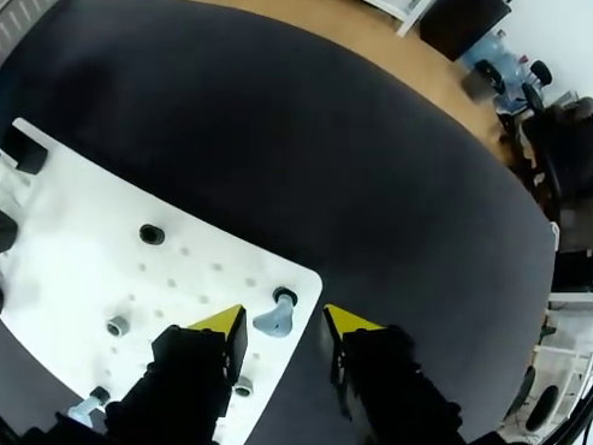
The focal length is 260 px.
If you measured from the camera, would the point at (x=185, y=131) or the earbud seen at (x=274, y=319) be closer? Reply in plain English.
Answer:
Between the earbud seen at (x=274, y=319) and the point at (x=185, y=131), the nearer to the camera turns out to be the earbud seen at (x=274, y=319).
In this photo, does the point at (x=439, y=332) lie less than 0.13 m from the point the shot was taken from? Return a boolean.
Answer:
false
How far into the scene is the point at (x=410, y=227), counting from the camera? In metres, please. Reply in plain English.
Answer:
The point at (x=410, y=227) appears at a camera distance of 0.17 m.
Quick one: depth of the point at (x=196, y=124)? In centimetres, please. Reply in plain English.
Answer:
In camera coordinates, the point at (x=196, y=124) has a depth of 15 cm.
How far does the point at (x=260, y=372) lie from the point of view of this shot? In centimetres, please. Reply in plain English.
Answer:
Along the camera's viewing axis, the point at (x=260, y=372) is 13 cm out.
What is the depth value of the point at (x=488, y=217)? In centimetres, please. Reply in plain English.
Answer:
The range from the camera to the point at (x=488, y=217) is 19 cm.
